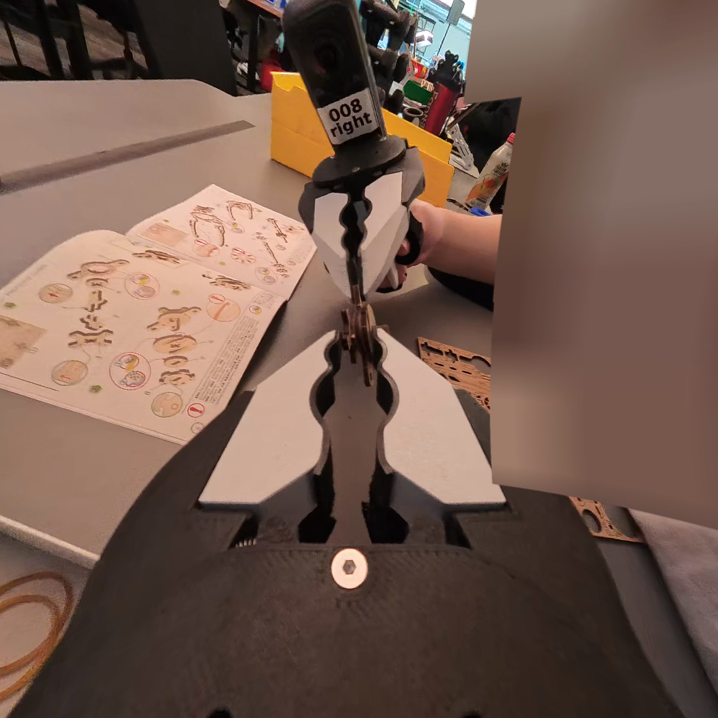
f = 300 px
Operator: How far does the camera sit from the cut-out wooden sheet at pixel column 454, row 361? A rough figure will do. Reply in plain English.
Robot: The cut-out wooden sheet at pixel column 454, row 361 is at a depth of 300 millimeters.
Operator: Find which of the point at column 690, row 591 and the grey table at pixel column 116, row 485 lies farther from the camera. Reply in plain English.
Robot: Comparing the point at column 690, row 591 with the grey table at pixel column 116, row 485, the object at greater depth is the point at column 690, row 591.
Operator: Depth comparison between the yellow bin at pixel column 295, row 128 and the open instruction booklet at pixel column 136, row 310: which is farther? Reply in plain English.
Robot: Between the yellow bin at pixel column 295, row 128 and the open instruction booklet at pixel column 136, row 310, the more distant from the lens is the yellow bin.
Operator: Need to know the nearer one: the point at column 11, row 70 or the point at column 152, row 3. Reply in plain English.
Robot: Of the point at column 152, row 3 and the point at column 11, row 70, the one nearer the lens is the point at column 152, row 3.
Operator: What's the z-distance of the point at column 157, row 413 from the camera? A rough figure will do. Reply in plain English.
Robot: The distance between the lens and the point at column 157, row 413 is 167 millimeters.
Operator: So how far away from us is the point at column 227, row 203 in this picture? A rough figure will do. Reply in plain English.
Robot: Measured from the camera, the point at column 227, row 203 is 343 millimeters away.
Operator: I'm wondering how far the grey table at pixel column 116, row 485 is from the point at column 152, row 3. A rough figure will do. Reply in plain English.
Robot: A straight line from the point at column 152, row 3 to the grey table at pixel column 116, row 485 would be 978 millimeters long.
